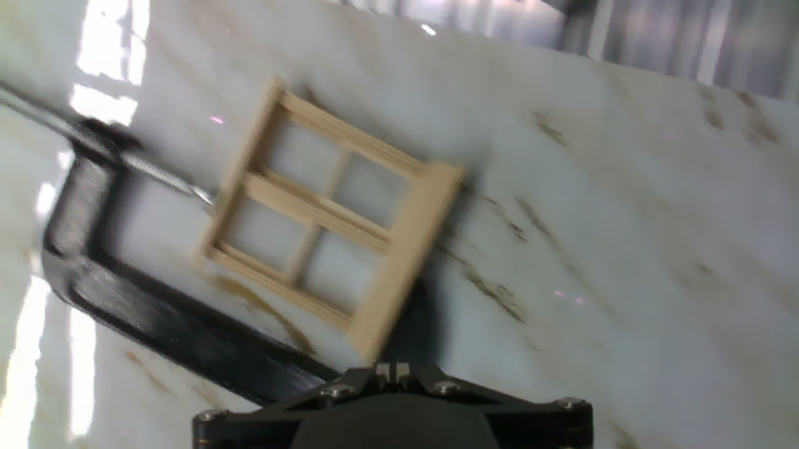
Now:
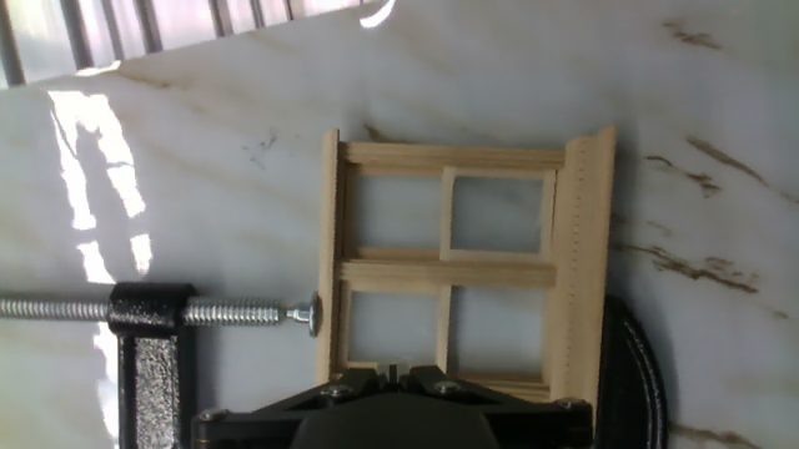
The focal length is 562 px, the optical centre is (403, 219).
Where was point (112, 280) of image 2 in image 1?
[87, 114]
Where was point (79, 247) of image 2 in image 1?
[74, 85]
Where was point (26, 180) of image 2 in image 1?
[57, 15]
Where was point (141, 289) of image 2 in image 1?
[104, 128]
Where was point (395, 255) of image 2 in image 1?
[288, 184]
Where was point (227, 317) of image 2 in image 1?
[154, 173]
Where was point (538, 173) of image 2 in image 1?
[404, 173]
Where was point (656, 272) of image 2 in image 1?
[460, 278]
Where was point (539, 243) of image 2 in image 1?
[390, 223]
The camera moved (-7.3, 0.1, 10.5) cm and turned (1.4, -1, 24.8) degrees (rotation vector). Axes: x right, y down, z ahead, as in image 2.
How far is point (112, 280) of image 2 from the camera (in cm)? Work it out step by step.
In image 1: (87, 114)
Lens distortion: small
Corrected for the turn = (87, 114) rotated by (-1.4, 1, -24.8) degrees = (88, 267)
Parallax in x = 88 - 112 = -24 px
Pixels from centre = 88 - 403 = -315 px
Depth = (focal length * move right - pixels from centre * move ahead) / parallax = (562 * (-7.3) - (-315) * 10.5) / (-24) = (-4102.6 - (-3307.5)) / (-24) = -795.1 / (-24) = 33.1 cm
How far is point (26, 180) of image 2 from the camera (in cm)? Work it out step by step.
In image 1: (57, 15)
Lens distortion: small
Corrected for the turn = (57, 15) rotated by (-1.4, 1, -24.8) degrees = (22, 191)
Parallax in y = 191 - 180 = 11 px
Pixels from centre = 191 - 219 = -28 px
Depth = (focal length * move down - pixels from centre * move ahead) / parallax = (562 * 0.1 - (-28) * 10.5) / 11 = (56.2 - (-294)) / 11 = 350.2 / 11 = 31.8 cm
